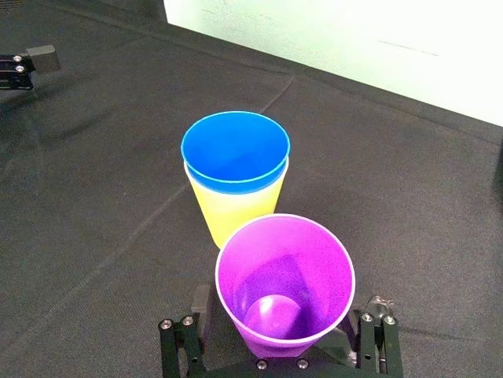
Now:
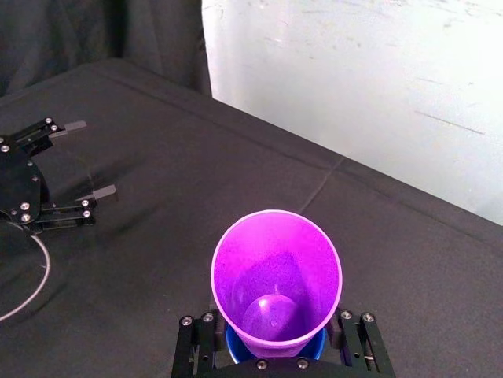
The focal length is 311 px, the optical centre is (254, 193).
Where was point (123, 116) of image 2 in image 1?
[70, 39]
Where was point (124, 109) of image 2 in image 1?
[70, 33]
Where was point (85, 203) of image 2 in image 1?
[17, 58]
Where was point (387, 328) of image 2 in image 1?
[357, 195]
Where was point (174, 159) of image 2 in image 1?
[127, 72]
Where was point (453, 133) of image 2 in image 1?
[411, 59]
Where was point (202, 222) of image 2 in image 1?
[160, 121]
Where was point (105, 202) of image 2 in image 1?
[42, 62]
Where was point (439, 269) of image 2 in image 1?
[404, 147]
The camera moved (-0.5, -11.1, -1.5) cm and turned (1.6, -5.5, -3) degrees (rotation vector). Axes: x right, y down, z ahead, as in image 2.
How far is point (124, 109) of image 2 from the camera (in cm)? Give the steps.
In image 1: (70, 33)
Lens distortion: small
With the camera's turn undone = (70, 33) rotated by (-1.6, 5.5, 3) degrees = (118, 43)
Parallax in y = 43 - 109 = -66 px
Pixels from centre = 43 - 193 = -150 px
Depth = (focal length * move down - pixels from centre * move ahead) / parallax = (311 * (-11.1) - (-150) * (-1.5)) / (-66) = (-3452.1 - 225) / (-66) = -3677.1 / (-66) = 55.7 cm
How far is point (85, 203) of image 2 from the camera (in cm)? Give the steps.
In image 1: (17, 58)
Lens distortion: small
With the camera's turn undone = (17, 58) rotated by (-1.6, 5.5, 3) degrees = (70, 66)
Parallax in y = 66 - 203 = -137 px
Pixels from centre = 66 - 193 = -127 px
Depth = (focal length * move down - pixels from centre * move ahead) / parallax = (311 * (-11.1) - (-127) * (-1.5)) / (-137) = (-3452.1 - 190.5) / (-137) = -3642.6 / (-137) = 26.6 cm
